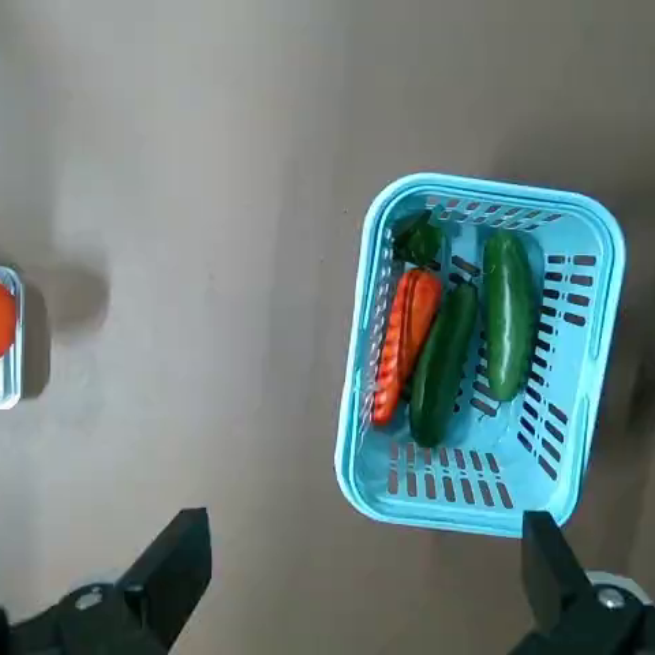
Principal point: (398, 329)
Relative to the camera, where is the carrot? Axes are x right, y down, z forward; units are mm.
(17, -29, 508)

